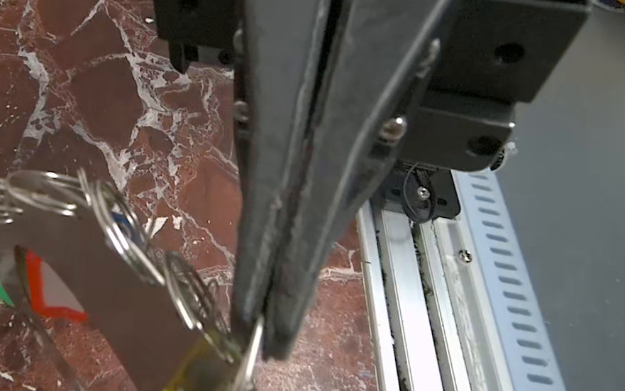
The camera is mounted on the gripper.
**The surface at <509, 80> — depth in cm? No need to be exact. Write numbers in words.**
Fourteen centimetres.

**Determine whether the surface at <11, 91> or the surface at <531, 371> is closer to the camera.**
The surface at <11, 91>.

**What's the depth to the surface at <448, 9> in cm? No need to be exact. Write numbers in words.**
Ten centimetres.

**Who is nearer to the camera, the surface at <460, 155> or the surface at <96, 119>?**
The surface at <460, 155>.

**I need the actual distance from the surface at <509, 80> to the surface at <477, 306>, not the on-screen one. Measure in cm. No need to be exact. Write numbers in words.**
Twenty-six centimetres.

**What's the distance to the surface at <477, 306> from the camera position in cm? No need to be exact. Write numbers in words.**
Thirty-eight centimetres.

